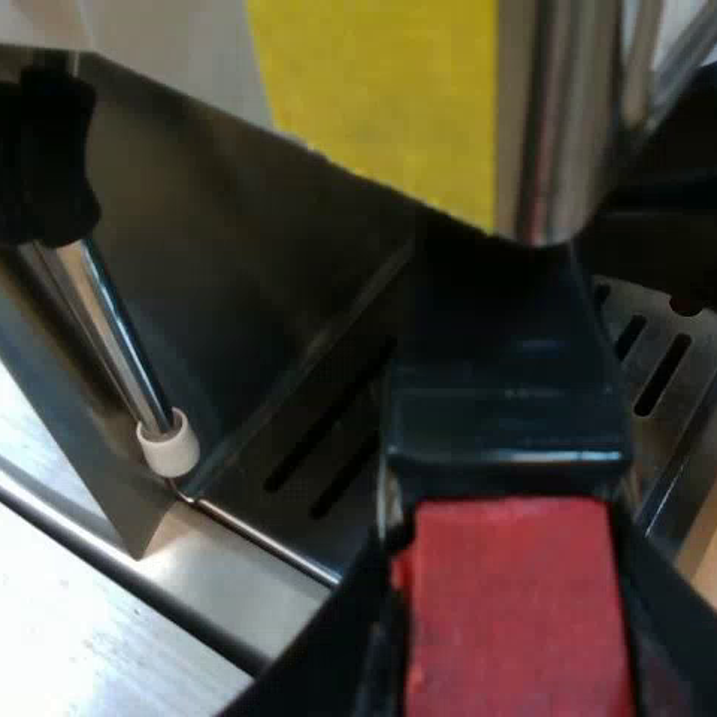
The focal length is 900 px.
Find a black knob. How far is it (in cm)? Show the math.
Pixel: (32, 150)
Endpoints: (37, 67), (37, 241)
Size in pixels = 241 − 67 = 174 px
Actual size ≈ 2.8 cm
Depth = focal length × actual size / size in pixels = 900 × 2.8 / 174 = 14.5 cm
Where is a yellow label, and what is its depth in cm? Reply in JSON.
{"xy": [392, 90], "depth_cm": 8.1}
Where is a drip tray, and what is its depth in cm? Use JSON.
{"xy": [675, 359], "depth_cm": 29.6}
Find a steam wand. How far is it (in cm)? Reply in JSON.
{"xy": [115, 330], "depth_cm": 19.5}
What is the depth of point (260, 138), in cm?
22.0
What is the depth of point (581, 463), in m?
0.089
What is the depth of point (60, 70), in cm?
14.4
